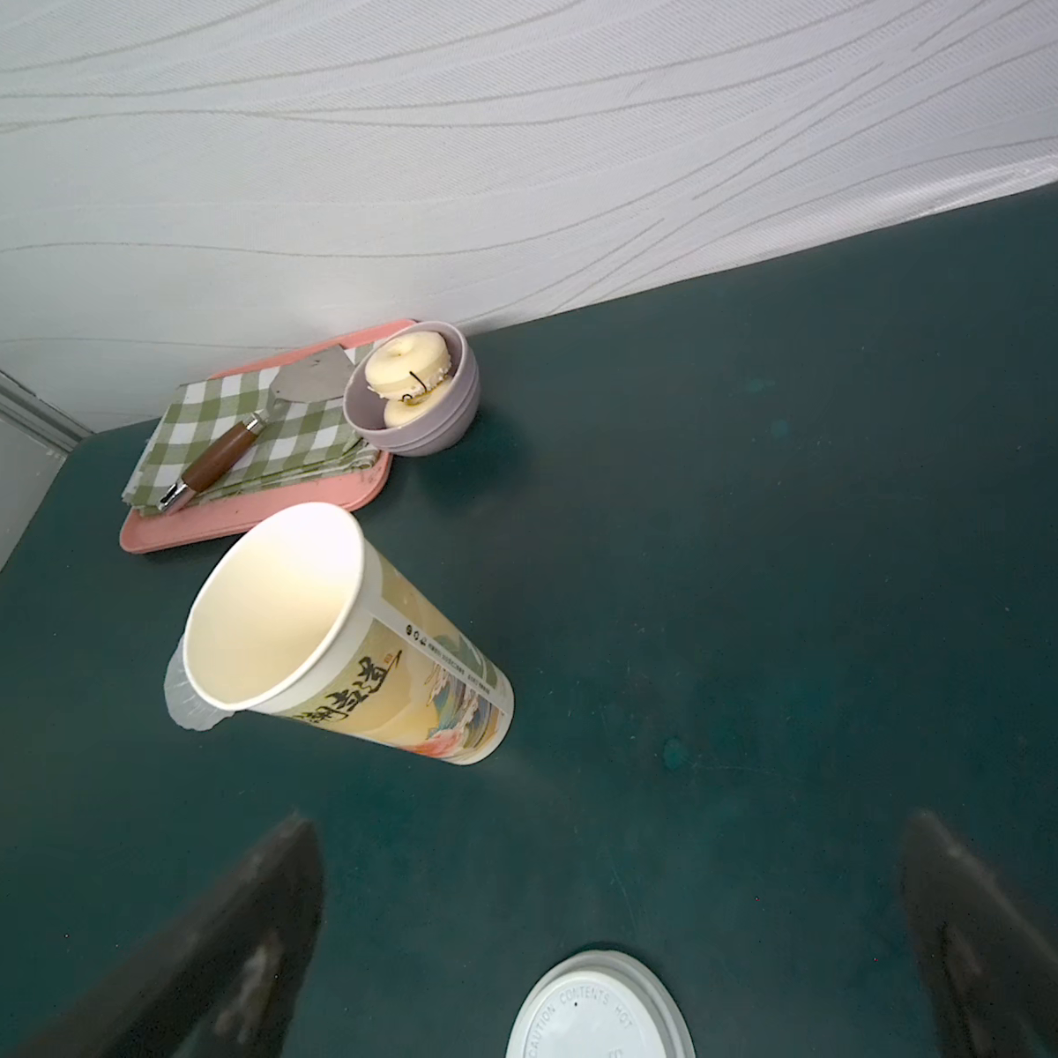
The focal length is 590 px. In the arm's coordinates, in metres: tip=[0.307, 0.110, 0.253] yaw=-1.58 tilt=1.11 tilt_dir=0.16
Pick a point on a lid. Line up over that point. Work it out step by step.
Lid: pixel (596, 1008)
Going straight down, the gripper lands at: (754, 941)
Gap right in the image ≈ -0.077 m
Gap up in the image ≈ -0.026 m
Image right, in the arm's axes = (cos(yaw), sin(yaw)) = (cos(-1.58), sin(-1.58)) = (-0.009, -1.000)
Image up, in the arm's axes = (-sin(yaw), cos(yaw)) = (1.000, -0.009)
Move = gap right * image right + gap up * image up = -0.077 * (-0.009, -1.000) + (-0.026) * (1.000, -0.009) = (-0.025, 0.077) m
New position = tip + move = (0.307, 0.110) + (-0.025, 0.077) = (0.282, 0.187) m
Length of the move = sqrt((-0.025)^2 + 0.077^2) = 0.081 m
Lined up before the move (within 0.02 m)? 0.081 >= 0.02, so no
